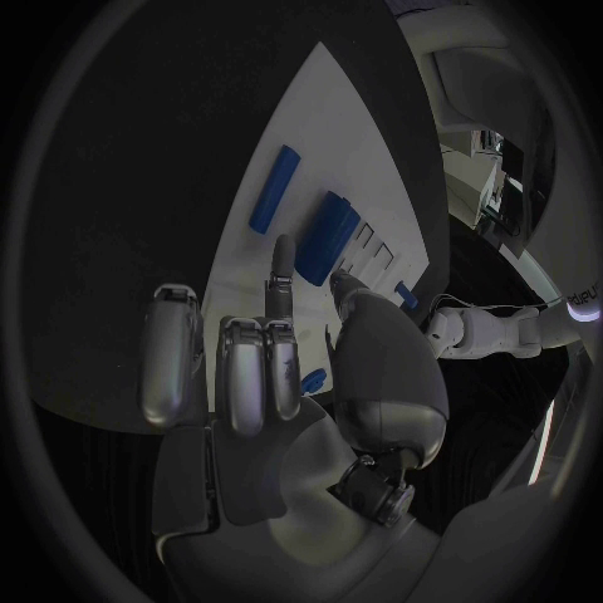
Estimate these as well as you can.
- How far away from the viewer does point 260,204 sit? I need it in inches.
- 4.1 inches
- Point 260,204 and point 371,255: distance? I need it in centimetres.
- 13.2 centimetres
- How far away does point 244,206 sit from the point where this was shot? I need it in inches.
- 4.4 inches
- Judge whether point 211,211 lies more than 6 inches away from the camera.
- no
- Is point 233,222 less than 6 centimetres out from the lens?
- no
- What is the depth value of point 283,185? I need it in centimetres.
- 10.0 centimetres
